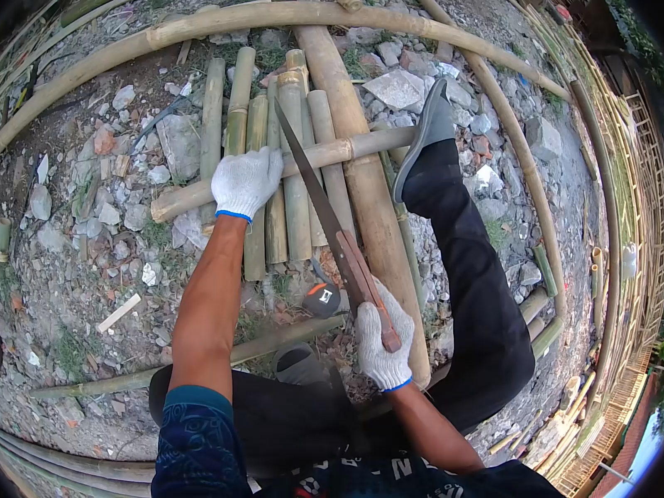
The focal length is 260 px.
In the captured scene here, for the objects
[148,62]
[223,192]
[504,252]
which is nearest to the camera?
[223,192]

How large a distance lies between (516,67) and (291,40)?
35.45 inches

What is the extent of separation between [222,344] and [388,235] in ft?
1.232

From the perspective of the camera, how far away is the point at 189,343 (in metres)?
0.230

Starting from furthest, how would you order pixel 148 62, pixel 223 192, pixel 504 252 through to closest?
1. pixel 504 252
2. pixel 148 62
3. pixel 223 192

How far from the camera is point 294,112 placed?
450mm

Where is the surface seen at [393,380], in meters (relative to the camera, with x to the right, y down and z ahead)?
(0.085, 0.179, 0.308)

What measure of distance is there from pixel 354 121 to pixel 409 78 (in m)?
0.288

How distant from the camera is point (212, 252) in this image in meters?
0.328

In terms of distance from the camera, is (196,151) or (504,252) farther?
(504,252)

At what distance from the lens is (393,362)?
1.007 ft

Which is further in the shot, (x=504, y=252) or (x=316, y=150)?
(x=504, y=252)

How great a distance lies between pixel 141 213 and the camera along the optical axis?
1.472 ft

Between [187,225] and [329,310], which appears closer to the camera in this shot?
[187,225]

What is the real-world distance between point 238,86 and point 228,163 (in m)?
0.232

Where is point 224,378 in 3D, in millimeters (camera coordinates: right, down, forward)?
(-113, 139, 230)

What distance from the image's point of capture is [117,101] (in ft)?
1.287

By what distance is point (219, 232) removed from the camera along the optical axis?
351 millimetres

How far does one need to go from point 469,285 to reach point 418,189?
0.189 metres

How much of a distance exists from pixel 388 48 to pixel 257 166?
574 mm

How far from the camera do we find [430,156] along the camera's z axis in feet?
1.331

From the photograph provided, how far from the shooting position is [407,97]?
572 millimetres

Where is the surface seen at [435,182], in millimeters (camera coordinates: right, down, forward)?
(180, -114, 407)
